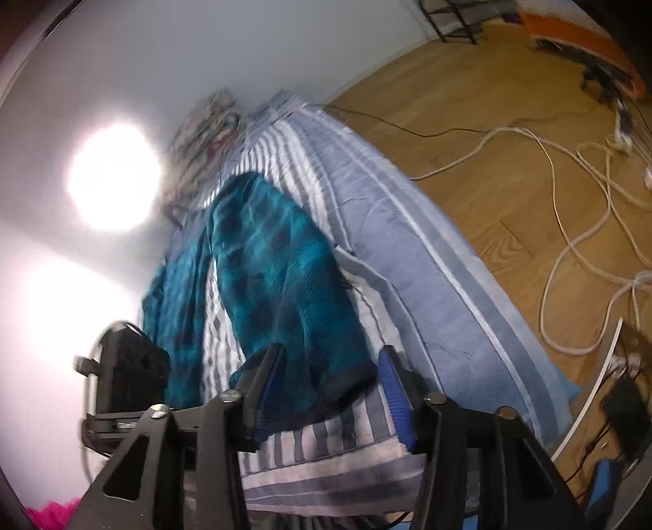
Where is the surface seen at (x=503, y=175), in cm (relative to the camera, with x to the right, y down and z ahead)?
(40.9, -24.5, 43.8)

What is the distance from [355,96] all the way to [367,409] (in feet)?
5.360

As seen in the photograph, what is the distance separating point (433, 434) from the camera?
6.2 cm

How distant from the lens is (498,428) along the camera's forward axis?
55 millimetres

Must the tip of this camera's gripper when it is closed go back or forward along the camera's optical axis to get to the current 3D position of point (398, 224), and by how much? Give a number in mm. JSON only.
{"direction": "forward", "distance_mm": 43}

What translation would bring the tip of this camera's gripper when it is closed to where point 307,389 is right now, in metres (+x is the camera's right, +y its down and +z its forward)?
(-0.013, 0.029, 0.012)

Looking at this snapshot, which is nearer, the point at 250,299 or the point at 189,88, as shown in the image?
the point at 250,299

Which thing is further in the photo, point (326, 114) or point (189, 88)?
point (189, 88)

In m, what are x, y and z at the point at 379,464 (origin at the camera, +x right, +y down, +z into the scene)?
(0.026, 0.092, 0.099)

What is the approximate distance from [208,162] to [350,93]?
100.3cm

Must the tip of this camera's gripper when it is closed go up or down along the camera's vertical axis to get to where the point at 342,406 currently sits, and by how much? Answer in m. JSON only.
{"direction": "down", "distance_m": 0.037}

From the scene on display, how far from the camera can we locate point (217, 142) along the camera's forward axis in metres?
1.041

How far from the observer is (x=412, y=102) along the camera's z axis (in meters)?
0.812

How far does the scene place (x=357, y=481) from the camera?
0.331 feet

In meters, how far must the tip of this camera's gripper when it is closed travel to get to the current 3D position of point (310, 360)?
0.018

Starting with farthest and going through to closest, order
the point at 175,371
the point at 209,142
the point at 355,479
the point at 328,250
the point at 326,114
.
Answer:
the point at 209,142, the point at 326,114, the point at 175,371, the point at 328,250, the point at 355,479

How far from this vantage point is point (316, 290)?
0.156 metres

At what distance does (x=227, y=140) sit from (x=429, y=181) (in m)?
1.012

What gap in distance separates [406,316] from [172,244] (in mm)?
837

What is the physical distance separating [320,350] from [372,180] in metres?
0.162

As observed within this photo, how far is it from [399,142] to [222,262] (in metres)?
0.724

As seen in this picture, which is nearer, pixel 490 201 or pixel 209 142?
pixel 490 201

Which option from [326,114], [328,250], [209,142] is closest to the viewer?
[328,250]

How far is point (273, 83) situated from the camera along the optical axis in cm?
131.1

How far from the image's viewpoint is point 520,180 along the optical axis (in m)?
0.403

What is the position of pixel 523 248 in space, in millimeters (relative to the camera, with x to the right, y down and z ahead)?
(364, -60, 358)

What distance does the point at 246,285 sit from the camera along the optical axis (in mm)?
248
